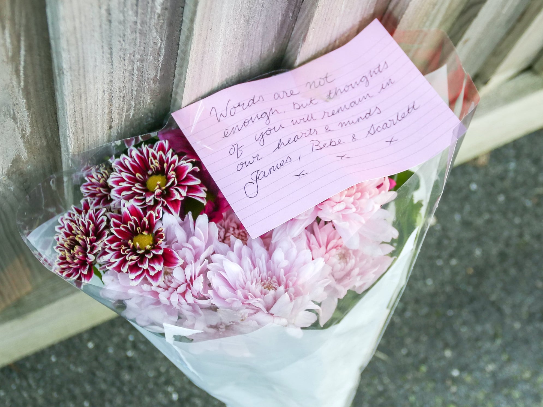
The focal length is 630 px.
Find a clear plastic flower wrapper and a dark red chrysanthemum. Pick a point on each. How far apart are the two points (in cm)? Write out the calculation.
Clear plastic flower wrapper: pixel (239, 278), depth ≈ 35.1 cm
Dark red chrysanthemum: pixel (155, 179), depth ≈ 37.5 cm
Offset across the image ≈ 7.6 cm
Depth offset = 37.5 - 35.1 = 2.4 cm
Distance = √(offset across the image² + depth offset²) = √(7.6² + 2.4²) = 8.0 cm
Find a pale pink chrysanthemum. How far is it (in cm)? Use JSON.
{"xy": [268, 282], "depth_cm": 35.8}
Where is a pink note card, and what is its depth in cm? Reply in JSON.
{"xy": [317, 128], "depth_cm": 41.2}
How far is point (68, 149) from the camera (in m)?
0.398
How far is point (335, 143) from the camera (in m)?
0.403
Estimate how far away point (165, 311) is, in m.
0.356
